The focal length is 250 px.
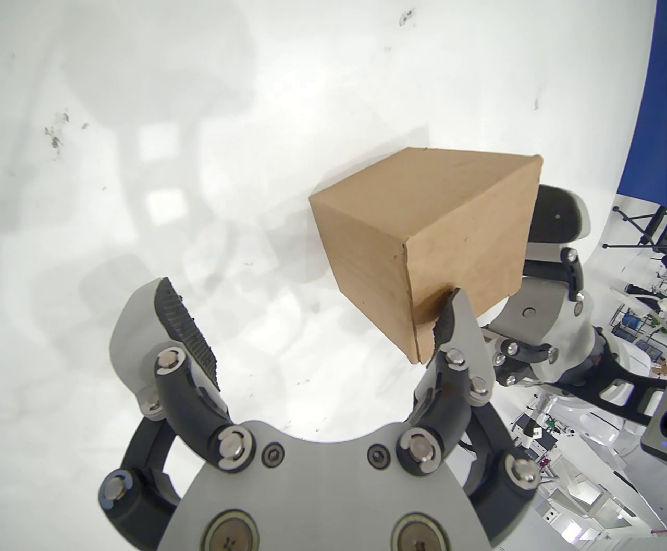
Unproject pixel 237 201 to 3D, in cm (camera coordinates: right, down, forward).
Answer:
(-4.6, -4.3, 13.1)

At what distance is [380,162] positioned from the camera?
0.515 feet

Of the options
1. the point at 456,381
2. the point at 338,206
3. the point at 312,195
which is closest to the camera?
the point at 456,381

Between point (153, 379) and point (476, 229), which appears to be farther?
point (476, 229)

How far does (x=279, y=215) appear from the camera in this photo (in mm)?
144

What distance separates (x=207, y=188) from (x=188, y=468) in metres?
0.24

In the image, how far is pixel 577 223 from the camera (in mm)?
135

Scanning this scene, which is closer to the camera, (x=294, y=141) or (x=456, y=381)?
(x=456, y=381)

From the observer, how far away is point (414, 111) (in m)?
0.15

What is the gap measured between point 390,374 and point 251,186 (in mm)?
257

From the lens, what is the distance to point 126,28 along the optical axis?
82mm

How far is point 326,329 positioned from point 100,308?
147 millimetres

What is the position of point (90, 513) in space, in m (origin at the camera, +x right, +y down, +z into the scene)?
(-0.198, 0.195, 0.182)

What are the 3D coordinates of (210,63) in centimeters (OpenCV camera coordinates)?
(-4.8, -9.2, 10.0)

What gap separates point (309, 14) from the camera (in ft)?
0.35

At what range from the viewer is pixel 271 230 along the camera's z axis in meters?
0.15

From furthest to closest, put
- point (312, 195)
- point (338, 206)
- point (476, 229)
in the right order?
point (312, 195) → point (338, 206) → point (476, 229)

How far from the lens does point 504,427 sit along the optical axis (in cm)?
7.5

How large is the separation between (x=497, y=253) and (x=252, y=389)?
19.2 centimetres

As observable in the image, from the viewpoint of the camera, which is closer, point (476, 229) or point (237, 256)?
point (476, 229)

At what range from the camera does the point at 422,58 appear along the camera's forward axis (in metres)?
0.14

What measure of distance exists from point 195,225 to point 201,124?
46 mm

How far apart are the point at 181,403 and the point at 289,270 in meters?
0.11
